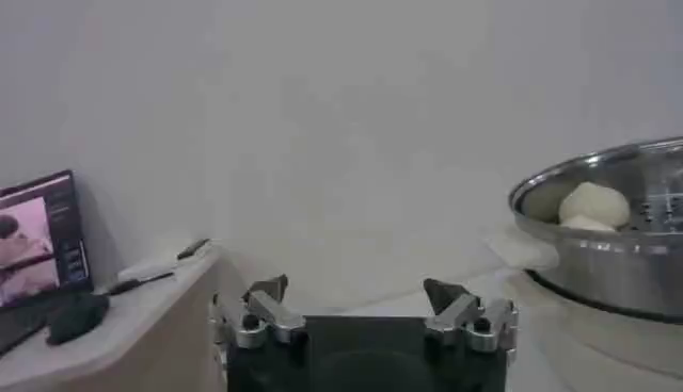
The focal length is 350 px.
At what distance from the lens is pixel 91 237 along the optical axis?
2.511ft

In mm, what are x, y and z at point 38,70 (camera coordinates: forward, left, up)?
(706, 606, 254)

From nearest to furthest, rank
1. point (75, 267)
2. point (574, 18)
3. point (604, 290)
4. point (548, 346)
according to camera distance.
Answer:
point (604, 290) → point (548, 346) → point (574, 18) → point (75, 267)

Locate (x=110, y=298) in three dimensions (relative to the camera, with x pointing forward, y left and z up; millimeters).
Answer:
(613, 402, -180)

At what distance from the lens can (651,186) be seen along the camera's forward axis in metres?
0.45

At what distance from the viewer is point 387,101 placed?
2.191 ft

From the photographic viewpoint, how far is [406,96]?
26.12 inches

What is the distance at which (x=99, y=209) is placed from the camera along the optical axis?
0.75 m

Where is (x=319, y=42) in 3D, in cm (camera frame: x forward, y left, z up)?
(65.6, 3.7, 28.9)

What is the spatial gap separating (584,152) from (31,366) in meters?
0.92

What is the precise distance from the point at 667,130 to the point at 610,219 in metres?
0.38

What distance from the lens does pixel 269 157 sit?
70.7 cm

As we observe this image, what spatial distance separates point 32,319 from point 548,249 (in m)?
0.83

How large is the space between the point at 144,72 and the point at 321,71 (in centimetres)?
35.3

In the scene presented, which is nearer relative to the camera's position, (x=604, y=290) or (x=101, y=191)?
(x=604, y=290)

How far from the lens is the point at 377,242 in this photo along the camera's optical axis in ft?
2.38

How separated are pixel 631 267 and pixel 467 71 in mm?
473

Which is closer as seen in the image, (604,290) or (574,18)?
(604,290)

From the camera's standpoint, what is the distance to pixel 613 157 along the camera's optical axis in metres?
0.47

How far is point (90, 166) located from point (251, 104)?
0.38 metres

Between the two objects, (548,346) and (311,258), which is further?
(311,258)

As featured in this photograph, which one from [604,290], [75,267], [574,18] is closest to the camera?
[604,290]

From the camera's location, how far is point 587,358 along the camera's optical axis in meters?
0.35
